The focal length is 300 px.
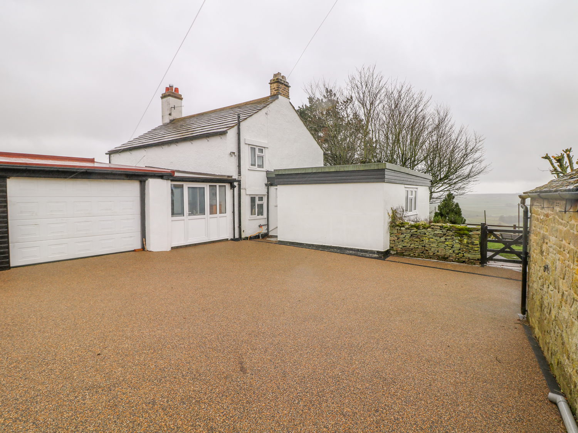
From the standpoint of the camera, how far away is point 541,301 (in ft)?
14.3

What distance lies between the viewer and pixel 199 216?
12672 millimetres

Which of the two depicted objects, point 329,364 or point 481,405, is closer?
point 481,405

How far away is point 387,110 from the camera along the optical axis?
19375 millimetres

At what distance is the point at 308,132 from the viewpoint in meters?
18.8

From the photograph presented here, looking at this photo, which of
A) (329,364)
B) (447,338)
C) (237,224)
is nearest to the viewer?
(329,364)

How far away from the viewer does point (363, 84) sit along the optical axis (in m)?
19.6

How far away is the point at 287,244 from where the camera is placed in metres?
13.1

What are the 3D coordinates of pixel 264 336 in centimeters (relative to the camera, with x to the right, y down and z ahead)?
(-38, 183, 450)

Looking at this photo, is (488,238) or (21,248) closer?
(21,248)

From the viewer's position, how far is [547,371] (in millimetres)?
3639

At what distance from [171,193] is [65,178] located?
3.40m

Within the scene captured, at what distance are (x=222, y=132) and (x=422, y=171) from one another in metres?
13.5

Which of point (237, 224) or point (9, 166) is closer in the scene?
point (9, 166)

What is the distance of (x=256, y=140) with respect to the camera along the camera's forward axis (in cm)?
1469

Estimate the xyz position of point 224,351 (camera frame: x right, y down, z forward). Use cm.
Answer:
(-88, 184, 402)

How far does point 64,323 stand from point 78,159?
346 inches

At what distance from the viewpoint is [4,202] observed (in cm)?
794

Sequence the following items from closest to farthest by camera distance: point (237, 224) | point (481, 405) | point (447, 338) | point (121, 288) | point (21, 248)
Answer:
point (481, 405)
point (447, 338)
point (121, 288)
point (21, 248)
point (237, 224)

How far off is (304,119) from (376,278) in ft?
71.6

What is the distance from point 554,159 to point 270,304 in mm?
15230

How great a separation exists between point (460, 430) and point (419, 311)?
3.06m

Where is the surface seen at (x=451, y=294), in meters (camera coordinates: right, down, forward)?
(3.68, 1.77, 6.73)
